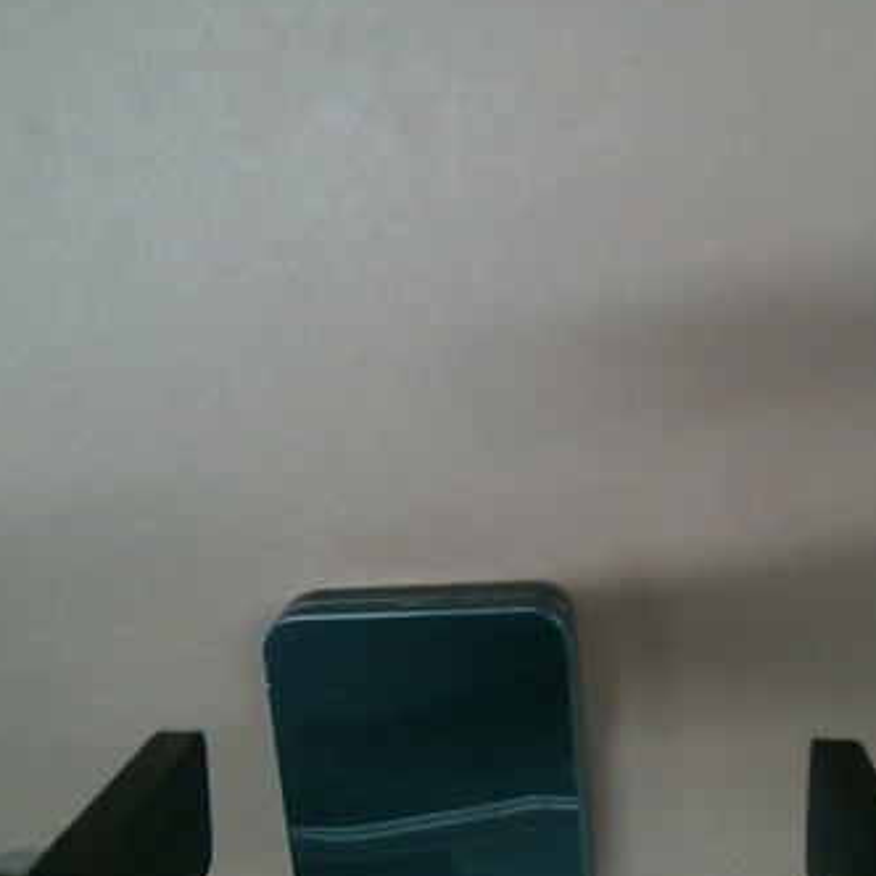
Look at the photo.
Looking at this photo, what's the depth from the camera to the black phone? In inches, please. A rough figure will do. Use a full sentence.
Measured from the camera, the black phone is 9 in away.
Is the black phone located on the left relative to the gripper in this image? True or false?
True
